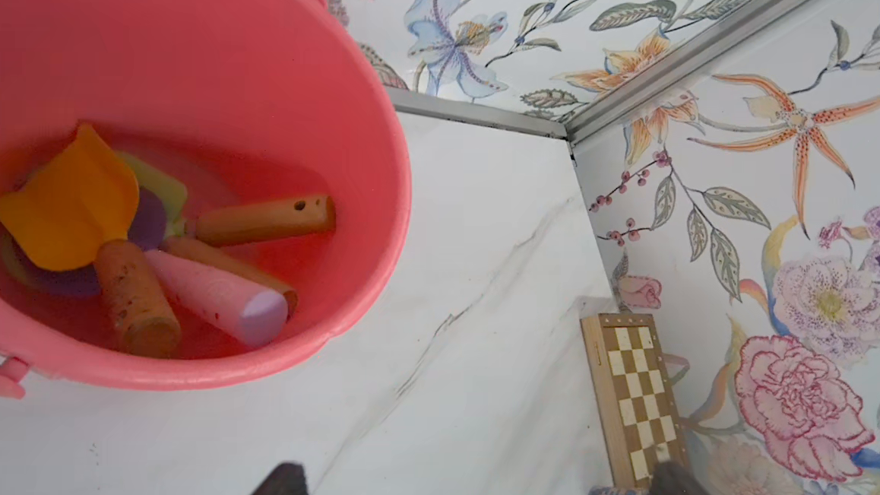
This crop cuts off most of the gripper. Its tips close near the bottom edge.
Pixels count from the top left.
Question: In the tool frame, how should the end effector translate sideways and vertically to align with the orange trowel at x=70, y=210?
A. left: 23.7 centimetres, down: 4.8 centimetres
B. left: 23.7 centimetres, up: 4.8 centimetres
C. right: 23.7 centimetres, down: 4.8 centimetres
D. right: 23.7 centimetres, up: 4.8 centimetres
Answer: A

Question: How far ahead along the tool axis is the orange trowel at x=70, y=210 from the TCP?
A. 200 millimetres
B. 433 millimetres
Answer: A

